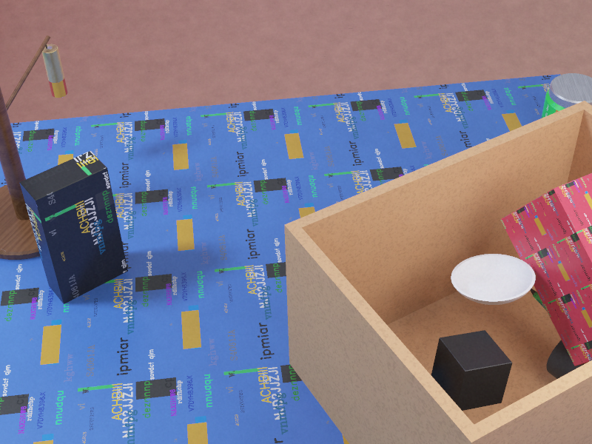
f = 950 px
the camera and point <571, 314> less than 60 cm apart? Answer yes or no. No.
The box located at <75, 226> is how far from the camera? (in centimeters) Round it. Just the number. 112
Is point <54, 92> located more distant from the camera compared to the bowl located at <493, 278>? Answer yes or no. Yes.
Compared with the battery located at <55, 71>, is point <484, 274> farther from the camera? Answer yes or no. No.
